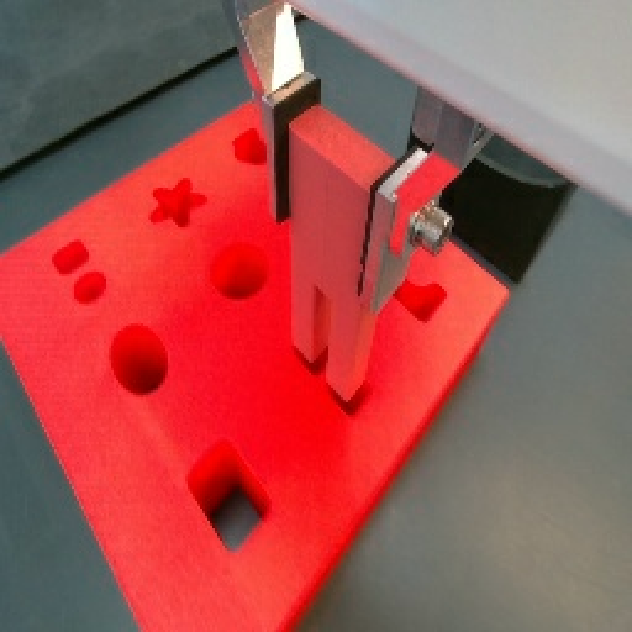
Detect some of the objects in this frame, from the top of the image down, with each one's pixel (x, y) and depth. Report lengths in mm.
- black cylindrical object: [507, 201]; 281 mm
- red shape sorting board: [220, 480]; 203 mm

